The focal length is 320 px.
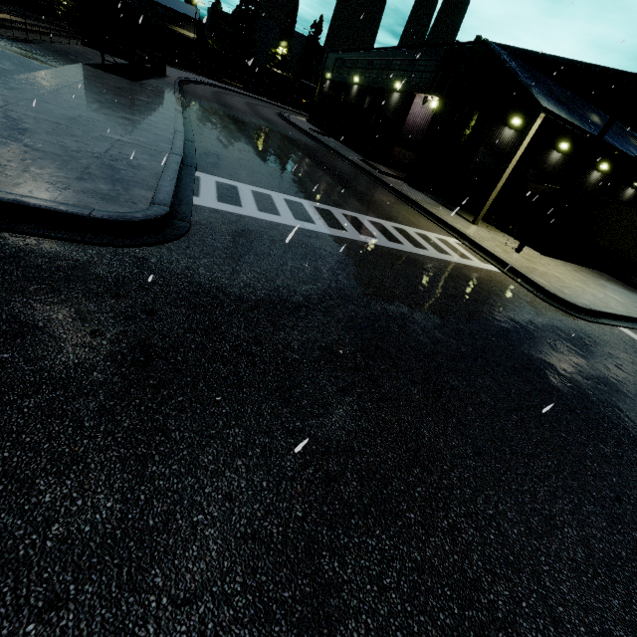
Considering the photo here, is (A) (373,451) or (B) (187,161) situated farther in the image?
(B) (187,161)

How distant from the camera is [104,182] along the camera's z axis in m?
6.13

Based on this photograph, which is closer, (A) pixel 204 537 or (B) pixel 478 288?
(A) pixel 204 537

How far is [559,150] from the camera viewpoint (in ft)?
73.4

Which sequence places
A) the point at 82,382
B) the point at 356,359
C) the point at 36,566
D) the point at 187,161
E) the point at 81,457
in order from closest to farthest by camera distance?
the point at 36,566 → the point at 81,457 → the point at 82,382 → the point at 356,359 → the point at 187,161

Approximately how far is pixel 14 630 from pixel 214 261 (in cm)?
473

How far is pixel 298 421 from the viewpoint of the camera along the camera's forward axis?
342 centimetres

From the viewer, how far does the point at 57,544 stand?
2049 mm

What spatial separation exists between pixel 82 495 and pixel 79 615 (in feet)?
2.34

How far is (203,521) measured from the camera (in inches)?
94.9

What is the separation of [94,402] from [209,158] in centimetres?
1072

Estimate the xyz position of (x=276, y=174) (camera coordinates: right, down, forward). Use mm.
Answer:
(-1677, -5701, 12625)

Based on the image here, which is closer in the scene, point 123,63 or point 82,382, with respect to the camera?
point 82,382

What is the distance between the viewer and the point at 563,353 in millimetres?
7309

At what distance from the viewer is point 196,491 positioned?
2561mm

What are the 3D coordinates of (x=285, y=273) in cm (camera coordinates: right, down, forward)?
(-64, -87, 610)

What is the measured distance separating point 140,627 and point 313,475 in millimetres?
1531

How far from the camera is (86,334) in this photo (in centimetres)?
345

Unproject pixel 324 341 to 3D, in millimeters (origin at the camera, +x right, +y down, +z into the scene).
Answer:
(96, 348, 4734)

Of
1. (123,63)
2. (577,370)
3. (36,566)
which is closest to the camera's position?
(36,566)

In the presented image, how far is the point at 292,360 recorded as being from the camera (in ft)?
13.7

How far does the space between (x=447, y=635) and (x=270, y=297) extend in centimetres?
432

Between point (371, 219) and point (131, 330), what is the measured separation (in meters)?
9.83
